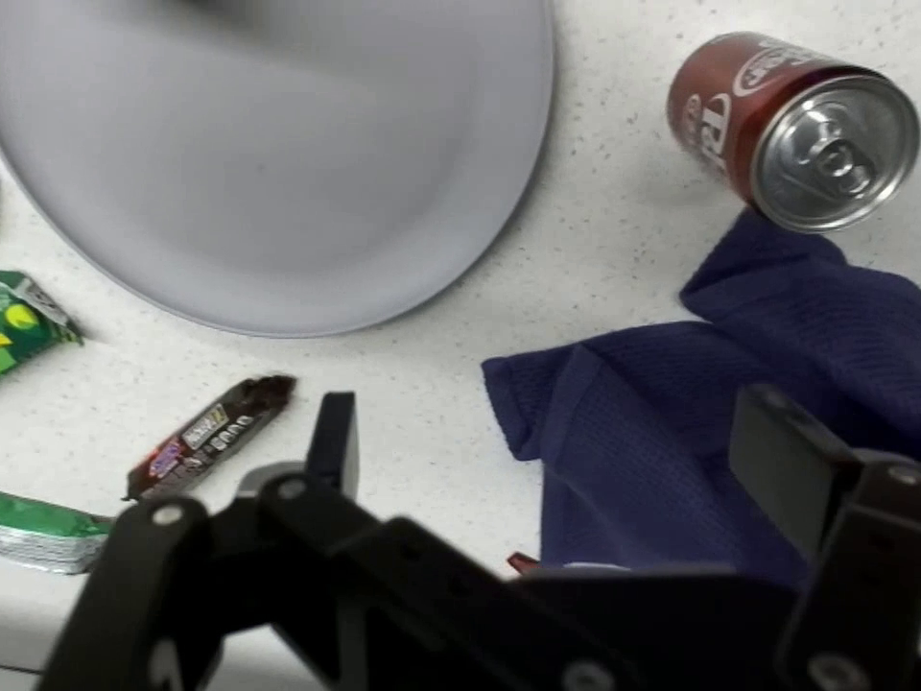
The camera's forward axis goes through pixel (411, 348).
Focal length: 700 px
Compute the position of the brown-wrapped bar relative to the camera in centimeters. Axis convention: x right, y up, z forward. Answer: (-11.6, -5.2, 40.7)
